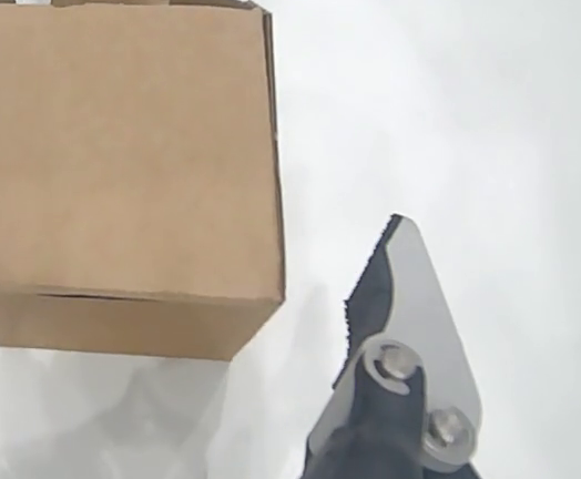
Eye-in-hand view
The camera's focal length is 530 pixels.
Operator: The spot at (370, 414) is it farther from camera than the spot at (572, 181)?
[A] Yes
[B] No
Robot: [B]
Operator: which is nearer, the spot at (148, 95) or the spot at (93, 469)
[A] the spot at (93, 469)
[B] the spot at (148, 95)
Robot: [B]
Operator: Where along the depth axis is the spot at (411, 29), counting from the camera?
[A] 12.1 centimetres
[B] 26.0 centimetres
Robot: [B]
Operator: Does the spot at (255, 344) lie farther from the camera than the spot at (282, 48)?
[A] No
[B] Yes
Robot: [A]
